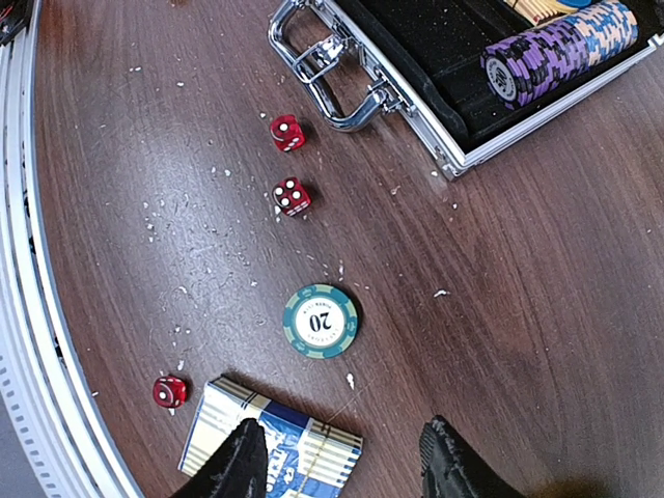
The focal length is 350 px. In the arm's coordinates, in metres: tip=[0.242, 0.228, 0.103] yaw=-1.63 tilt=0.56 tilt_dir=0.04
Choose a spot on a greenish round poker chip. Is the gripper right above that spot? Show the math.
Greenish round poker chip: pixel (322, 322)
Spot straight below the gripper: (353, 370)
Error right in the image ≈ -0.016 m
Error up in the image ≈ 0.028 m
Image right, in the arm's axes = (cos(yaw), sin(yaw)) = (cos(-1.63), sin(-1.63)) = (-0.059, -0.998)
Image up, in the arm's axes = (-sin(yaw), cos(yaw)) = (0.998, -0.059)
Move = error right × image right + error up × image up = -0.016 × (-0.059, -0.998) + 0.028 × (0.998, -0.059) = (0.029, 0.014) m
New position = tip + move = (0.242, 0.228) + (0.029, 0.014) = (0.271, 0.242) m
Distance to move = √(0.029² + 0.014²) = 0.032 m
Lined up (within 0.02 m)? 0.032 ≥ 0.02, so no
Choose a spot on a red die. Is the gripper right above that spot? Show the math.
Red die: pixel (284, 129)
Spot straight below the gripper: (353, 370)
Error right in the image ≈ -0.034 m
Error up in the image ≈ 0.132 m
Image right, in the arm's axes = (cos(yaw), sin(yaw)) = (cos(-1.63), sin(-1.63)) = (-0.059, -0.998)
Image up, in the arm's axes = (-sin(yaw), cos(yaw)) = (0.998, -0.059)
Move = error right × image right + error up × image up = -0.034 × (-0.059, -0.998) + 0.132 × (0.998, -0.059) = (0.134, 0.026) m
New position = tip + move = (0.242, 0.228) + (0.134, 0.026) = (0.376, 0.254) m
Distance to move = √(0.134² + 0.026²) = 0.136 m
Lined up (within 0.02 m)? 0.136 ≥ 0.02, so no
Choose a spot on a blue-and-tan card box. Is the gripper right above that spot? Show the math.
Blue-and-tan card box: pixel (314, 455)
Spot straight below the gripper: (353, 370)
Error right in the image ≈ -0.019 m
Error up in the image ≈ -0.044 m
Image right, in the arm's axes = (cos(yaw), sin(yaw)) = (cos(-1.63), sin(-1.63)) = (-0.059, -0.998)
Image up, in the arm's axes = (-sin(yaw), cos(yaw)) = (0.998, -0.059)
Move = error right × image right + error up × image up = -0.019 × (-0.059, -0.998) + (-0.044) × (0.998, -0.059) = (-0.043, 0.022) m
New position = tip + move = (0.242, 0.228) + (-0.043, 0.022) = (0.199, 0.250) m
Distance to move = √((-0.043)² + 0.022²) = 0.048 m
Lined up (within 0.02 m)? 0.048 ≥ 0.02, so no
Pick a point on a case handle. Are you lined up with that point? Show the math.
Case handle: pixel (328, 51)
Spot straight below the gripper: (353, 370)
Error right in the image ≈ -0.009 m
Error up in the image ≈ 0.180 m
Image right, in the arm's axes = (cos(yaw), sin(yaw)) = (cos(-1.63), sin(-1.63)) = (-0.059, -0.998)
Image up, in the arm's axes = (-sin(yaw), cos(yaw)) = (0.998, -0.059)
Move = error right × image right + error up × image up = -0.009 × (-0.059, -0.998) + 0.180 × (0.998, -0.059) = (0.180, -0.002) m
New position = tip + move = (0.242, 0.228) + (0.180, -0.002) = (0.422, 0.226) m
Distance to move = √(0.180² + (-0.002)²) = 0.180 m
Lined up (within 0.02 m)? 0.180 ≥ 0.02, so no
